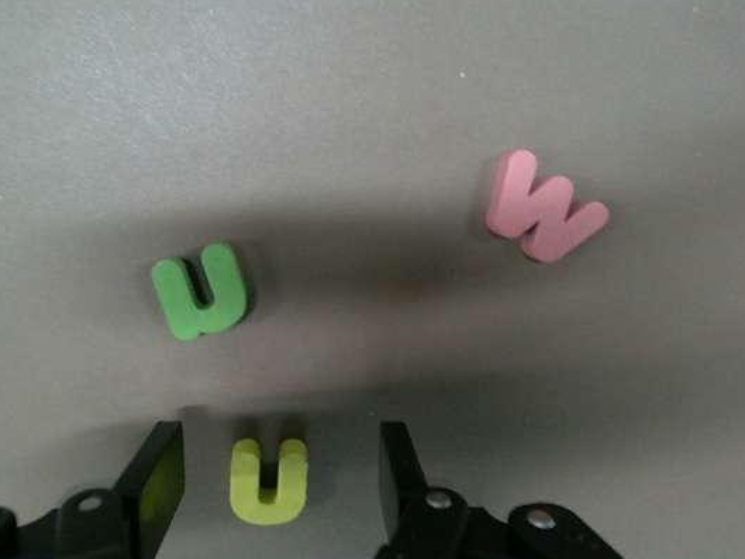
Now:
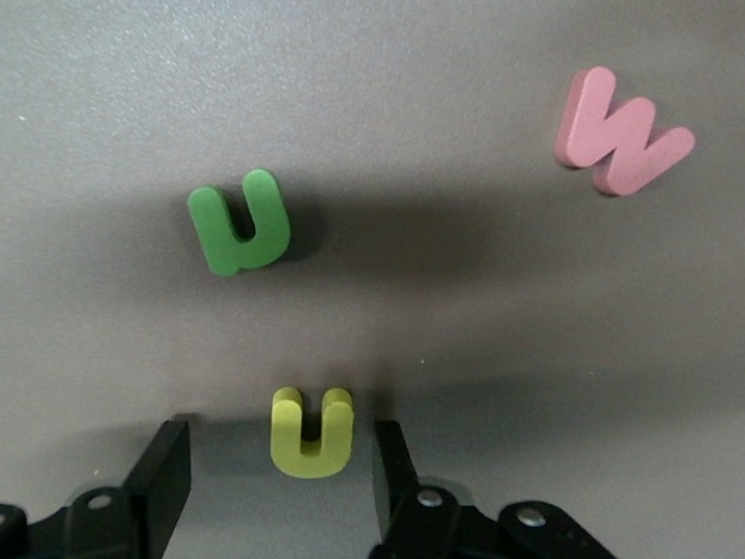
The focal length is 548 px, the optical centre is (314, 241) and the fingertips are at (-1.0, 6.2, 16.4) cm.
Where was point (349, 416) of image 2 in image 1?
[304, 466]
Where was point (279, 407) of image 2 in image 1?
[237, 459]
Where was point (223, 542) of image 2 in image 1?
out of view
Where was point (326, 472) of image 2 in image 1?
[282, 518]
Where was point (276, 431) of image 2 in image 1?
[235, 481]
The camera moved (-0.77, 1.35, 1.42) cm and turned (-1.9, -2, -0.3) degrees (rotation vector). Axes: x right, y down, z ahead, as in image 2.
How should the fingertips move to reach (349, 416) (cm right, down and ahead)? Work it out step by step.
In image 1: (304, 466)
Lens distortion: small
Corrected for the turn = (304, 466) rotated by (1.9, 2, 0.3) degrees = (322, 445)
Disparity in y = 445 - 416 = 29 px
Pixels from centre = 445 - 241 = 204 px
Depth = (focal length * move down - pixels from centre * move ahead) / disparity = (548 * 1.35 - 204 * 1.42) / 29 = (739.8 - 289.68) / 29 = 450.12 / 29 = 15.5 cm
Right of the camera = (x - centre x) * depth / focal length = (349 - 314) * 15.5 / 548 = 1.0 cm
Down from the camera = (y - centre y) * depth / focal length = (416 - 241) * 15.5 / 548 = 4.9 cm
Offset = (right, down, depth) - fingertips = (1.0, 4.9, 15.5) - (-1.0, 6.2, 16.4) = (2.0, -1.3, -0.9) cm
Would the fingertips close on that exact spot? maybe
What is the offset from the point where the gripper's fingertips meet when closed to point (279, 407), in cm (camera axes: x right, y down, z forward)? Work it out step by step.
In image 1: (237, 459)
Lens distortion: small
Corrected for the turn = (237, 459) rotated by (1.9, 2, 0.3) degrees = (256, 437)
Disparity in y = 437 - 407 = 30 px
Pixels from centre = 437 - 241 = 196 px
Depth = (focal length * move down - pixels from centre * move ahead) / disparity = (548 * 1.35 - 196 * 1.42) / 30 = (739.8 - 278.32) / 30 = 461.48 / 30 = 15.4 cm
Right of the camera = (x - centre x) * depth / focal length = (279 - 314) * 15.4 / 548 = -1.0 cm
Down from the camera = (y - centre y) * depth / focal length = (407 - 241) * 15.4 / 548 = 4.7 cm
Offset = (right, down, depth) - fingertips = (-1.0, 4.7, 15.4) - (-1.0, 6.2, 16.4) = (0.0, -1.5, -1.0) cm
Would the fingertips close on that exact spot? maybe
